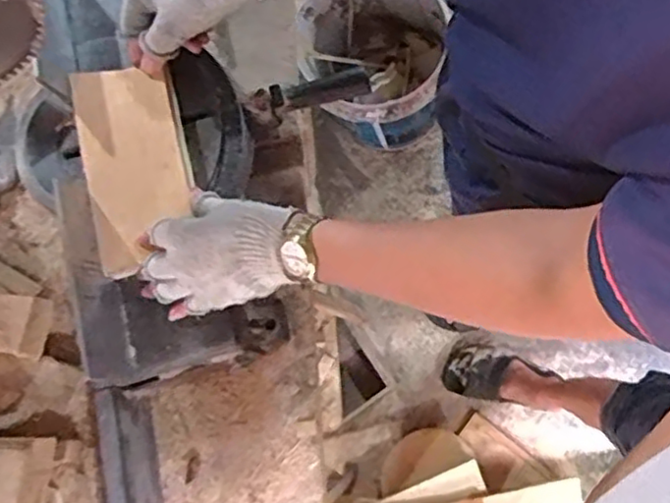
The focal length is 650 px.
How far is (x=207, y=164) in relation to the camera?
0.650m

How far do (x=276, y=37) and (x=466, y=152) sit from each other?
1.015ft

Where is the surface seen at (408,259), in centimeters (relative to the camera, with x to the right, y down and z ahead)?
(5.2, 0.5, 43.9)

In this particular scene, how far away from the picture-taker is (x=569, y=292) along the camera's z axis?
347mm

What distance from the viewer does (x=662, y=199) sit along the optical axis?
10.49 inches

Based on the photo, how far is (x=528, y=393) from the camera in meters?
1.229

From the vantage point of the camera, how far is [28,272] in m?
0.672

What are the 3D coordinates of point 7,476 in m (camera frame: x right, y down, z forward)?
(-0.240, 0.167, 0.566)

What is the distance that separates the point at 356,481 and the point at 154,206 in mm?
870

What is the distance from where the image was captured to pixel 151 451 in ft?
2.196

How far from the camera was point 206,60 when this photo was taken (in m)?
0.663

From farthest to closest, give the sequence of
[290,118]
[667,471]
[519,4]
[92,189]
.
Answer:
[290,118], [92,189], [519,4], [667,471]

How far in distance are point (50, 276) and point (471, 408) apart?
921 mm

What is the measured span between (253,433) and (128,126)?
318 mm

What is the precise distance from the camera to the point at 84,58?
2.295 feet

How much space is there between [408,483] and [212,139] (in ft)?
2.988

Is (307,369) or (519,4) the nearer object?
(519,4)

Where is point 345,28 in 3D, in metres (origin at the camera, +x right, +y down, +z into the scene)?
(0.029, -0.460, 1.315)

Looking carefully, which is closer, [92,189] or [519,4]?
[519,4]

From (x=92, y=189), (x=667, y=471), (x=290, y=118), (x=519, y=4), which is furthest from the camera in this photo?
(x=290, y=118)

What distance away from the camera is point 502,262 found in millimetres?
385

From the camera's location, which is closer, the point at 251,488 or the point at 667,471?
the point at 667,471

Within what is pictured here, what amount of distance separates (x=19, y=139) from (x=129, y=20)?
0.161m
